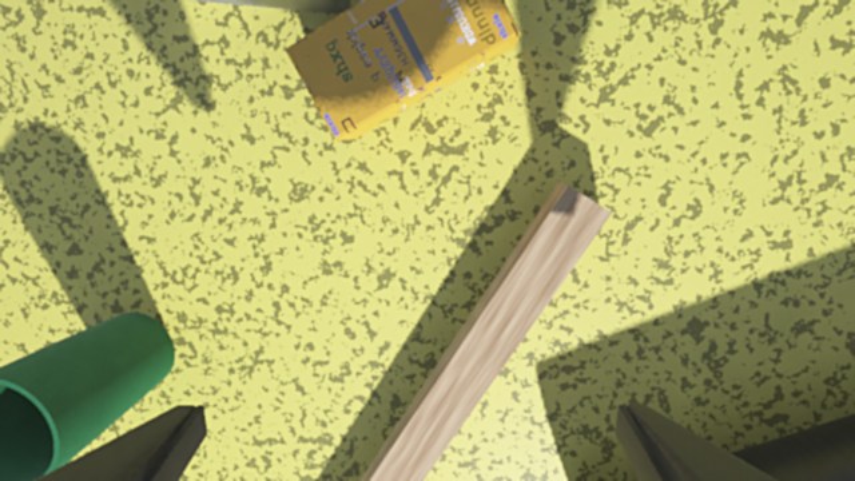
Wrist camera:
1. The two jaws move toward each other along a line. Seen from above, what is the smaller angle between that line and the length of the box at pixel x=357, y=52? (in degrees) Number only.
28
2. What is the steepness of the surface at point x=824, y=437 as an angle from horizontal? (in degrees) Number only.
80
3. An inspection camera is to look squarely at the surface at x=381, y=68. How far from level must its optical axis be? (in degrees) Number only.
90
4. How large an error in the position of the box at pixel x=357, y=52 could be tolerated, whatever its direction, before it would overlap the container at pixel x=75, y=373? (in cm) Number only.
9.9
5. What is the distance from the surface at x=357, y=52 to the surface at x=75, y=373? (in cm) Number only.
12.1
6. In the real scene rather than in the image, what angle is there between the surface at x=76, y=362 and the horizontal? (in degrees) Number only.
88
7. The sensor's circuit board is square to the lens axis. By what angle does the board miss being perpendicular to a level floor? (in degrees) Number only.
77
